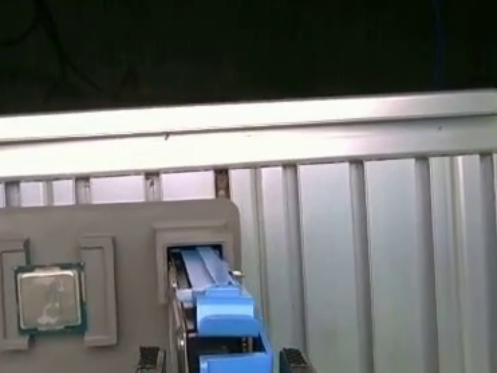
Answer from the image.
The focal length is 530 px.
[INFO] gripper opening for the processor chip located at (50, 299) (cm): 4
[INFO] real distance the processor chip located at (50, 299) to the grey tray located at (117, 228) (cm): 5
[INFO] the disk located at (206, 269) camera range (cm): 22
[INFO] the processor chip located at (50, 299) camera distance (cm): 28
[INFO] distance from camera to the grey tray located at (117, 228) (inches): 12
